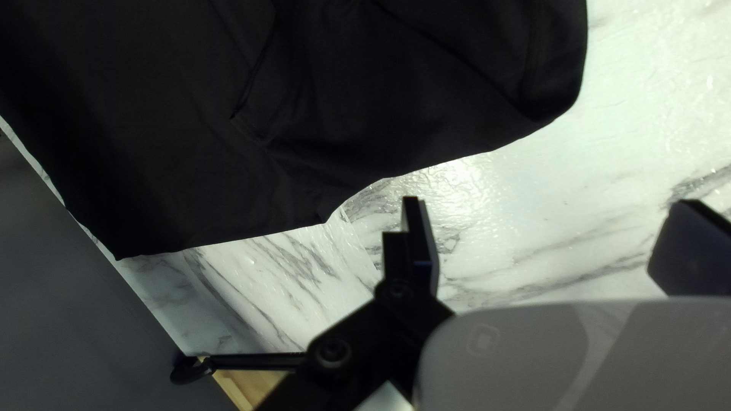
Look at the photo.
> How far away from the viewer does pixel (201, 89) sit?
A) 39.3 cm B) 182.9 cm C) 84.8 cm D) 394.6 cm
A
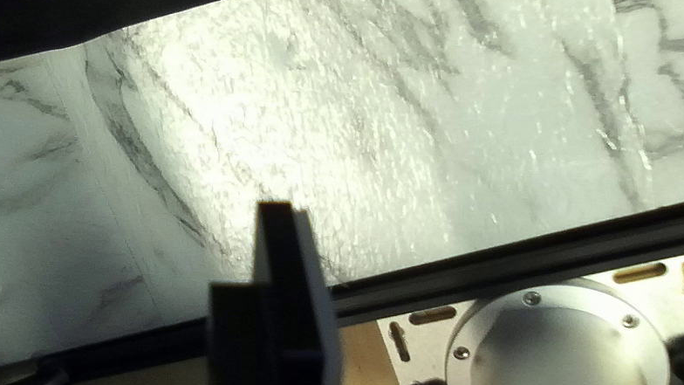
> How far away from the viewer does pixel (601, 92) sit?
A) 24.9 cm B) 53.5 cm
B
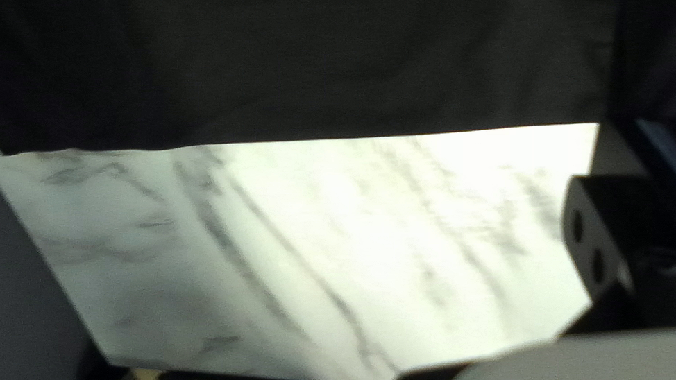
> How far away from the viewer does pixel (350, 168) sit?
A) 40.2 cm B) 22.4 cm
A
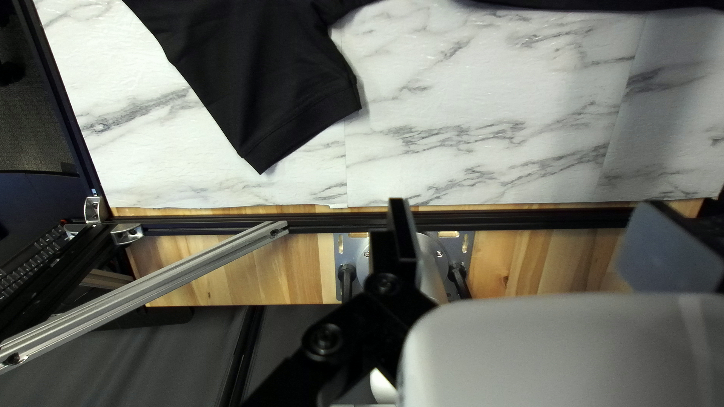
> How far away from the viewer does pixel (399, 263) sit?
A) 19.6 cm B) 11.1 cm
B
